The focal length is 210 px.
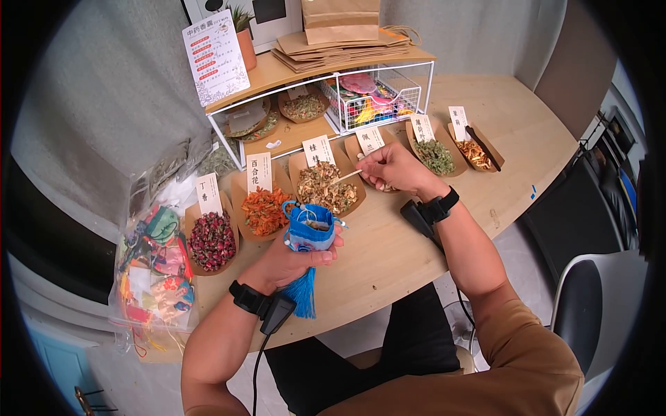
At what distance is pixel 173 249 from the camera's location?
35.8 cm

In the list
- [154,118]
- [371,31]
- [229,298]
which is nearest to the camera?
[229,298]

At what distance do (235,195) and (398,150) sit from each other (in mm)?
318

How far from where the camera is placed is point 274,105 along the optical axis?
539 mm

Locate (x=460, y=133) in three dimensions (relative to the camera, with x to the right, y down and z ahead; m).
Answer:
(0.345, -0.193, 0.464)

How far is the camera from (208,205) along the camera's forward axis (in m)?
0.399

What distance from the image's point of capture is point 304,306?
32.0cm

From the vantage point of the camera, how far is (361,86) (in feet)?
1.568

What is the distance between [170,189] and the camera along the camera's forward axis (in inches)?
17.20

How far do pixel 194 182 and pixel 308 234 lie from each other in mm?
373

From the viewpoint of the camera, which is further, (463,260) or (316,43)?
(316,43)

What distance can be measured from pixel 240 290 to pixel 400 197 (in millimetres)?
330

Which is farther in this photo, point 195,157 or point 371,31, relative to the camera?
point 195,157

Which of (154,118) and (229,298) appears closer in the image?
(229,298)

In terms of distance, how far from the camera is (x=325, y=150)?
0.438m

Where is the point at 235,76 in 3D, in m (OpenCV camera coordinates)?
(-0.169, -0.233, 0.302)

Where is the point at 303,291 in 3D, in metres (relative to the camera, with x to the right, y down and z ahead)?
(-0.044, 0.140, 0.330)

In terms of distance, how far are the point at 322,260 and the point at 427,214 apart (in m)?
0.184

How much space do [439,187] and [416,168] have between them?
1.76 inches

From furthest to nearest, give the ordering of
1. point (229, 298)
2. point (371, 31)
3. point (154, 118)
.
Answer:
point (154, 118) > point (371, 31) > point (229, 298)

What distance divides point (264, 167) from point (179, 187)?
23.9cm

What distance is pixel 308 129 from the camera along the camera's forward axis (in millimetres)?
481

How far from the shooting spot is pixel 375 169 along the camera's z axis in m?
0.337
